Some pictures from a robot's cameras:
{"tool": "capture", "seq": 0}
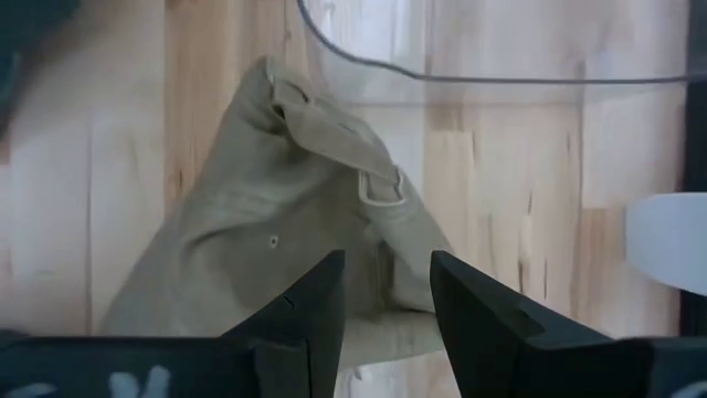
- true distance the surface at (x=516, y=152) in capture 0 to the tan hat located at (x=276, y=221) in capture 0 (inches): 7.2
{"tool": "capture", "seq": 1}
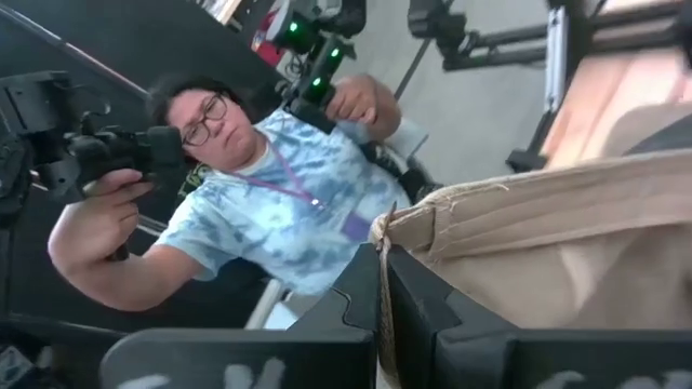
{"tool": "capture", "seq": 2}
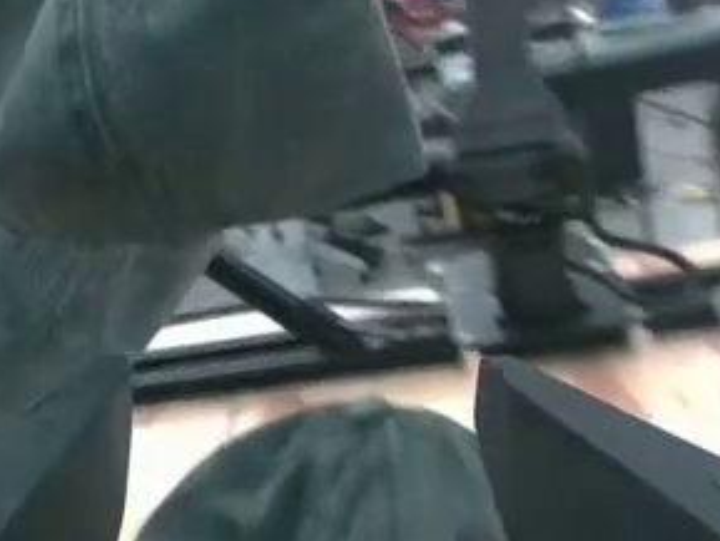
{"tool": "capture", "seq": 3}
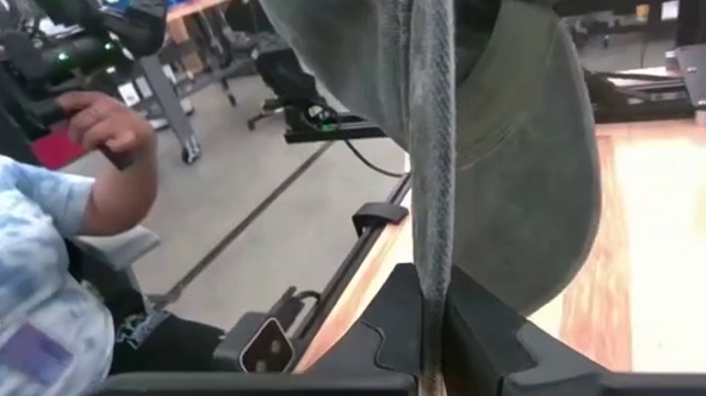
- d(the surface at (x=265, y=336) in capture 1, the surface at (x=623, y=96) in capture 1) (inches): 26.2
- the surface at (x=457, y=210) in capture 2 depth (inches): 22.7
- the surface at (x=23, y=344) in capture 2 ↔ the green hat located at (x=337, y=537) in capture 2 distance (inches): 4.9
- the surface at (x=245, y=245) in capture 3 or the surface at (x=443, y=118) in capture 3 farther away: surface at (x=245, y=245) in capture 3
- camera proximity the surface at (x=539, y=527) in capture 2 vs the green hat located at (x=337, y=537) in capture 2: surface at (x=539, y=527) in capture 2
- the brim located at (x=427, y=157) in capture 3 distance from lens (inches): 3.3
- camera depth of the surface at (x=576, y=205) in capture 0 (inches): 11.0
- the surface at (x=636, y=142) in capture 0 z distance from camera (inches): 11.3
